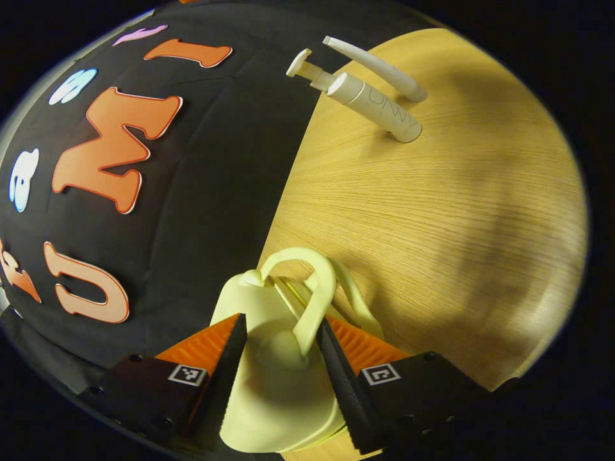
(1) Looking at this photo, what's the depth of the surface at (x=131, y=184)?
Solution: The range from the camera to the surface at (x=131, y=184) is 0.372 meters.
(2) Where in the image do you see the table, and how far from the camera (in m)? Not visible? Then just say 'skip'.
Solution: (x=447, y=224), 0.169 meters
